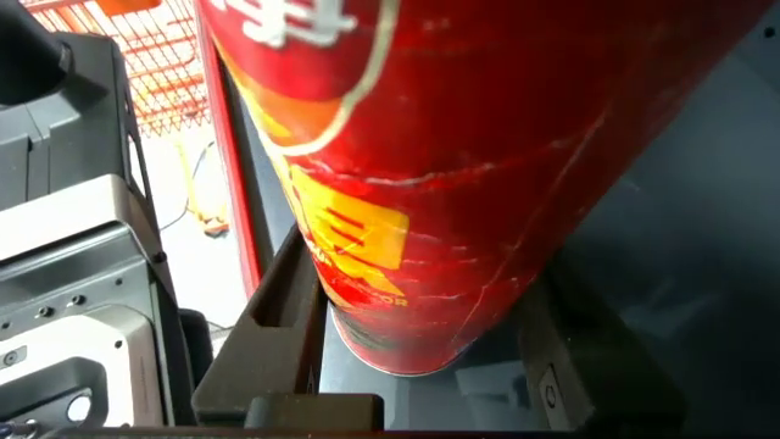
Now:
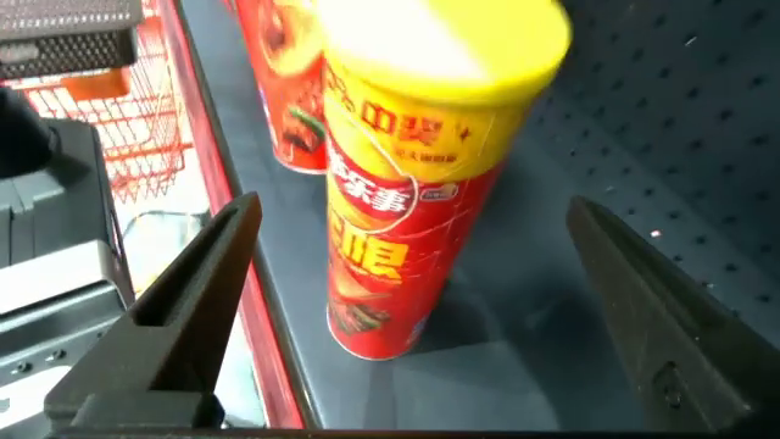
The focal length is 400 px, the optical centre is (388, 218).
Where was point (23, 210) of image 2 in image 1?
[41, 139]
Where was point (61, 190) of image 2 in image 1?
[77, 116]
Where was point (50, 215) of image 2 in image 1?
[66, 145]
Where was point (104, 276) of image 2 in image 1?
[117, 216]
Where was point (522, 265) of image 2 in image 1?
[652, 224]
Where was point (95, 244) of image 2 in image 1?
[109, 179]
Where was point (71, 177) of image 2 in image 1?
[87, 101]
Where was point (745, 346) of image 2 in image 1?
on the gripper
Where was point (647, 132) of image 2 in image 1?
out of view
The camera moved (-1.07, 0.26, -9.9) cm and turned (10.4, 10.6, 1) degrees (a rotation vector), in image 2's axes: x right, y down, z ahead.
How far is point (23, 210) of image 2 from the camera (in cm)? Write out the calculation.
In image 1: (41, 139)
Lens distortion: small
With the camera's turn undone = (41, 139) rotated by (-10.4, -10.6, -1) degrees = (-107, 212)
Disparity in x = -107 - 23 = -130 px
Pixels from centre = -107 - 388 = -495 px
Depth = (focal length × move right - pixels from centre × move ahead) / disparity = (400 × (-1.07) - (-495) × (-9.9)) / (-130) = (-428 - 4900.5) / (-130) = -5328.5 / (-130) = 41.0 cm
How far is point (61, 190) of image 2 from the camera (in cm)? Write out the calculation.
In image 1: (77, 116)
Lens distortion: small
With the camera's turn undone = (77, 116) rotated by (-10.4, -10.6, -1) degrees = (-51, 186)
Disparity in x = -51 - 61 = -112 px
Pixels from centre = -51 - 388 = -439 px
Depth = (focal length × move right - pixels from centre × move ahead) / disparity = (400 × (-1.07) - (-439) × (-9.9)) / (-112) = (-428 - 4346.1) / (-112) = -4774.1 / (-112) = 42.6 cm
